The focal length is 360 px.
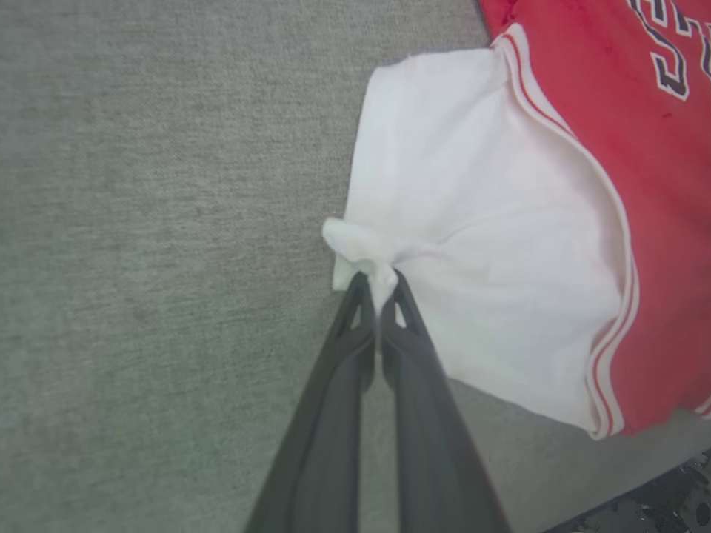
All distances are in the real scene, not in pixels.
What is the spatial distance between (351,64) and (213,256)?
0.08 m

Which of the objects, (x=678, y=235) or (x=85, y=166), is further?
(x=678, y=235)

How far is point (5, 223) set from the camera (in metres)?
0.11

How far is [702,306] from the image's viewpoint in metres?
0.15

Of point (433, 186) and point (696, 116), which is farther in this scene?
point (696, 116)

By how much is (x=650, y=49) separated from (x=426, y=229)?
15.7 cm

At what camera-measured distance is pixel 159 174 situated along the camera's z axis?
0.375 ft

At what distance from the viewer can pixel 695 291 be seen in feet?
0.49

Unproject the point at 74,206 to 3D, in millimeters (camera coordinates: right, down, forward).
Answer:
(-80, -17, 109)

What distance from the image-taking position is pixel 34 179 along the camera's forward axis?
10.8 centimetres

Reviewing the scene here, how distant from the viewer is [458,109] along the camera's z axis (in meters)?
0.13

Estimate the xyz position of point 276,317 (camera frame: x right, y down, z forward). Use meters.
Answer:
(-0.024, 0.016, 0.118)

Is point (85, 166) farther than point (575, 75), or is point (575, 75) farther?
point (575, 75)

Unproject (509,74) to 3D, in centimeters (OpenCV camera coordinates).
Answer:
(6.2, -7.8, 13.8)

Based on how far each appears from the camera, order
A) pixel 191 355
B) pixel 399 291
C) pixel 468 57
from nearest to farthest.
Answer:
1. pixel 399 291
2. pixel 191 355
3. pixel 468 57

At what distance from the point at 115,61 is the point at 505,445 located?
189 mm

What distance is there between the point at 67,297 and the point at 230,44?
9.3 centimetres

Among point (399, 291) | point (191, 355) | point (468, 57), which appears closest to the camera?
point (399, 291)

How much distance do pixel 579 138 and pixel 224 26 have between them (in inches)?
5.63

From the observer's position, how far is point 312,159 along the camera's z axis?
4.84 inches

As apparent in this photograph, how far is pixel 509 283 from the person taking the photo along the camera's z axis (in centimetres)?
12.8

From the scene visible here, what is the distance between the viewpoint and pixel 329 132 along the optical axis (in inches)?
4.92

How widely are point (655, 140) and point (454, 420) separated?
0.18 meters
